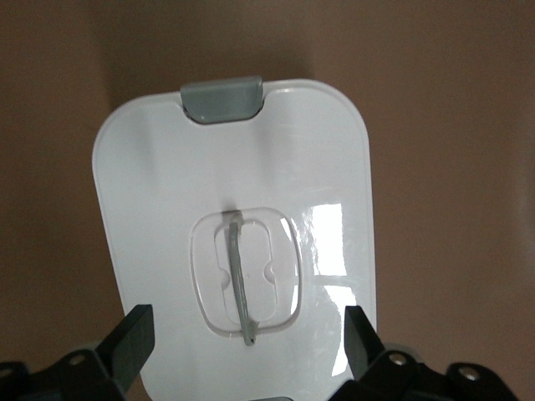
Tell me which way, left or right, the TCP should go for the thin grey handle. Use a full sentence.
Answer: Relative to the end effector, the thin grey handle falls on the left.
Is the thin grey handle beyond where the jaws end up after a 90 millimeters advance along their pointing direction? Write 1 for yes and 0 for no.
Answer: 1
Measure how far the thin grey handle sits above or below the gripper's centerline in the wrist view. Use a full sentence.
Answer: To bring the jaws onto the thin grey handle vertically in the wrist view, the gripper should travel 24 millimeters up.
